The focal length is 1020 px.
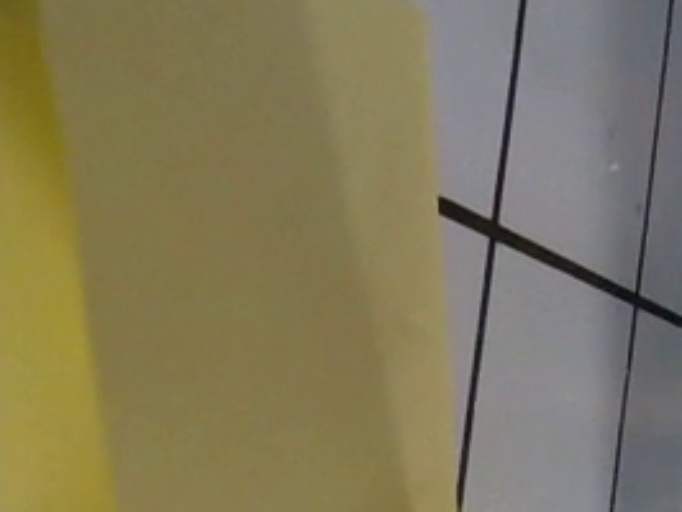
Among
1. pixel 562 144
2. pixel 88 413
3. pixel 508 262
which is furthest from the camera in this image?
pixel 562 144

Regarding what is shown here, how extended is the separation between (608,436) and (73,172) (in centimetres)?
21.3

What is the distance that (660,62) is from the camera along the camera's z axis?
0.318 m

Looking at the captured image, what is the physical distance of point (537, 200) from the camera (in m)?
0.248

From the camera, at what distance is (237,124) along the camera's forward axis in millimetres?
153

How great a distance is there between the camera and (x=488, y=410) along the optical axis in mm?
232

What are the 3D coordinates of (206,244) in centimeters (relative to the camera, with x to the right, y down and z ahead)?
(-2.0, -0.2, 14.7)

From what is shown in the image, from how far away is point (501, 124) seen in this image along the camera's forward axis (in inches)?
9.09

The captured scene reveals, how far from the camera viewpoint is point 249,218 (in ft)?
0.508

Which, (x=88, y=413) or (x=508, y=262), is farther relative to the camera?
(x=508, y=262)

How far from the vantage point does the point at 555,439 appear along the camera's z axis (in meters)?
0.264

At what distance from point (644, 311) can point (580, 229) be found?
0.061 metres

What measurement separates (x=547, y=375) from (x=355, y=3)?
0.119 metres

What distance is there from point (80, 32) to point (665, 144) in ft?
0.785

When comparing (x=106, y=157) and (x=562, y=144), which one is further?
(x=562, y=144)

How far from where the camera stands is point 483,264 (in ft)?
0.744

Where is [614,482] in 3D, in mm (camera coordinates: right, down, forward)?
(81, 68, 303)

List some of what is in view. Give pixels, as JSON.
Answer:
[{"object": "folded paper", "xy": [239, 372]}]
